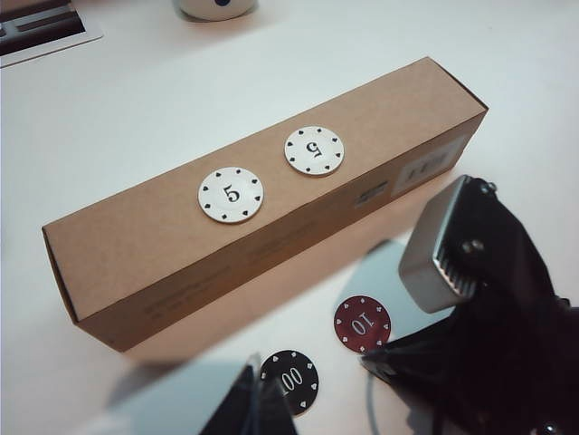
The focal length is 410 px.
Checking: how far is the point at x=271, y=323 from my camera right now? Tell me briefly.
=> The camera is 279 mm from the point at x=271, y=323.
Checking: how far is the point at x=382, y=120 from my camera right now? Tell me briefly.
=> The camera is 281 mm from the point at x=382, y=120.
Checking: how far is the point at x=346, y=290 from my camera right now? Tell me briefly.
=> The camera is 292 mm from the point at x=346, y=290.
Checking: how far is the point at x=42, y=132 from my camera right now? Tell me briefly.
=> The camera is 344 mm from the point at x=42, y=132.
